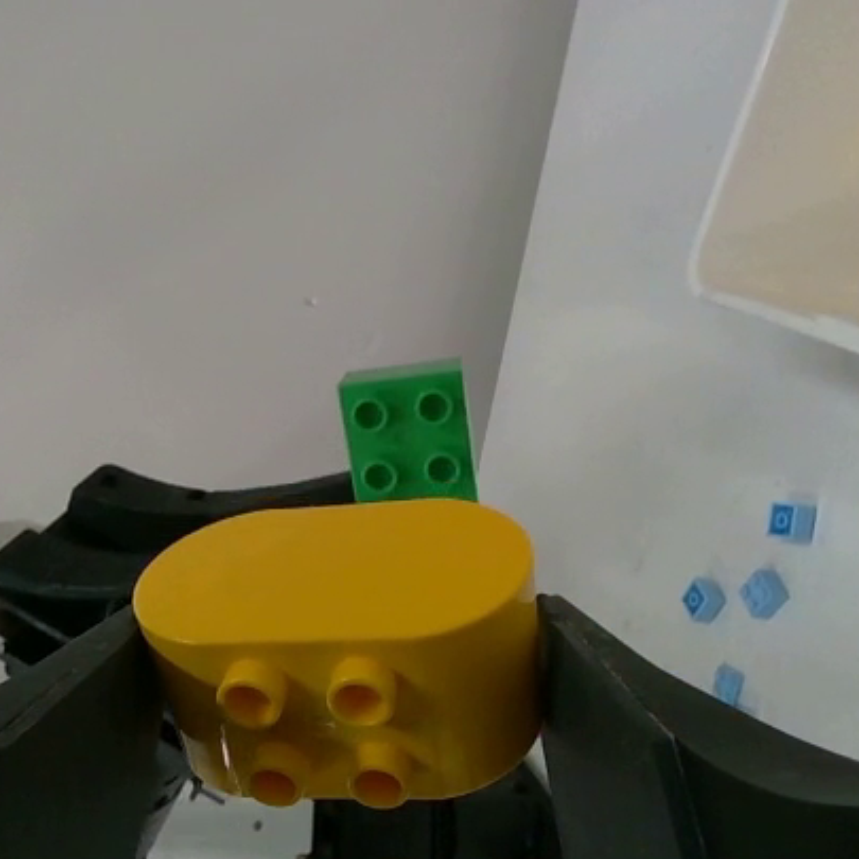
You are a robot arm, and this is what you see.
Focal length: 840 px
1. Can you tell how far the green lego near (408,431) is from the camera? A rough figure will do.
21 centimeters
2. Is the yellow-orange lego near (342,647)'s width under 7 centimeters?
yes
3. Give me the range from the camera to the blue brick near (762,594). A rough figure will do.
37 centimeters
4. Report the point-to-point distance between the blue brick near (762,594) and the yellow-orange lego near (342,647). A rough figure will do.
31 centimeters
